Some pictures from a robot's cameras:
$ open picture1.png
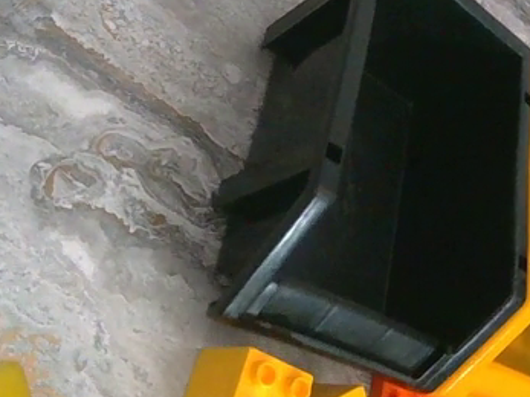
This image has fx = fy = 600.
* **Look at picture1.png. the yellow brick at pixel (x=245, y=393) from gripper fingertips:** 12.8 centimetres.
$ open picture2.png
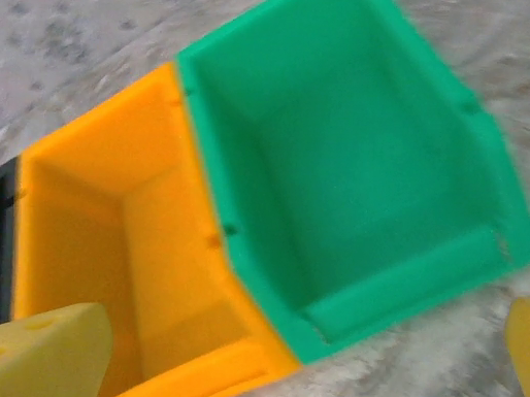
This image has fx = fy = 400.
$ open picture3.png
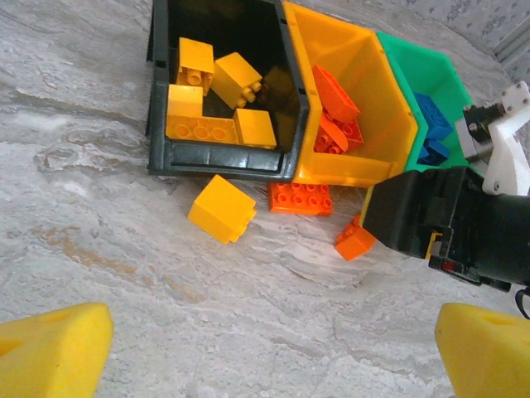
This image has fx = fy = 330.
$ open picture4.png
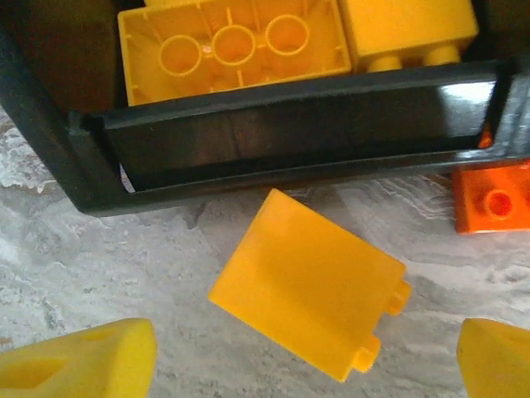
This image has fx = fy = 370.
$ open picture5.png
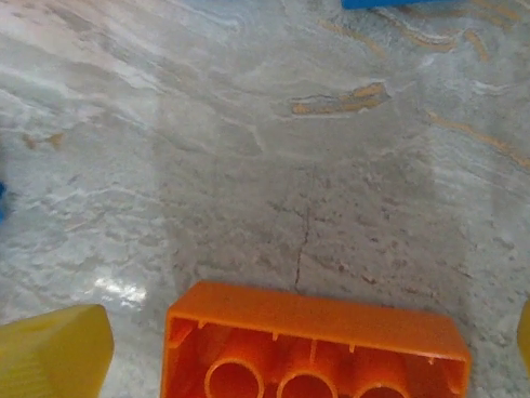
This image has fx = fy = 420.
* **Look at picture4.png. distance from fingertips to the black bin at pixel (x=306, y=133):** 5.2 centimetres.
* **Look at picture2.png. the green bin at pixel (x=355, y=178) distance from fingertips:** 16.2 centimetres.
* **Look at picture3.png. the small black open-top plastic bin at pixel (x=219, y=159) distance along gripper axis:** 17.7 centimetres.
